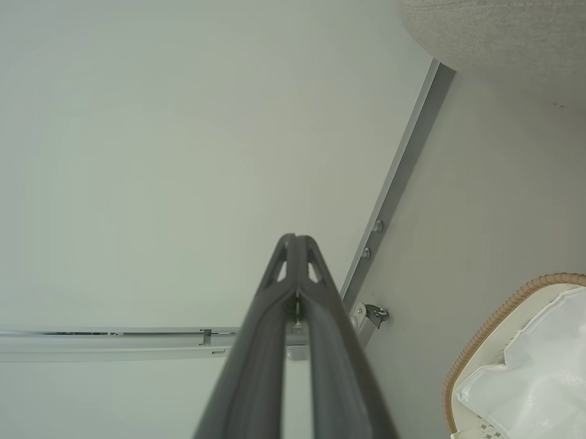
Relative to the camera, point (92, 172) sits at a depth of 59.4 centimeters.
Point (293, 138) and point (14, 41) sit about 50.8 centimeters from each other.
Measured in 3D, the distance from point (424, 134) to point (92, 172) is 73.8 centimeters.
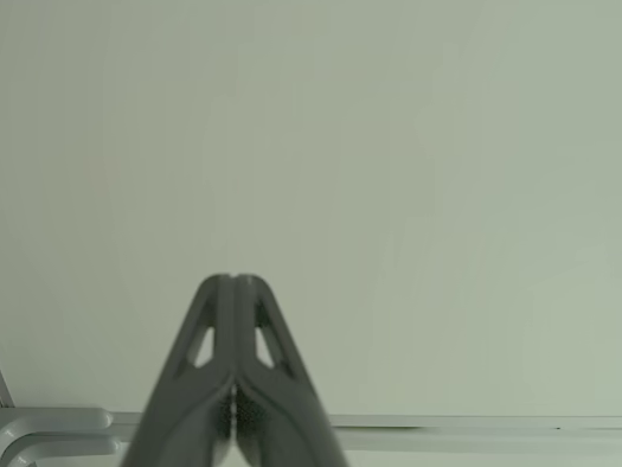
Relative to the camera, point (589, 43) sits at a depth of 57.4 centimeters.
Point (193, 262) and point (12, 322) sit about 27.7 centimeters from each other.
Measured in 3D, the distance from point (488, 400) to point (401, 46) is 51.2 centimeters.
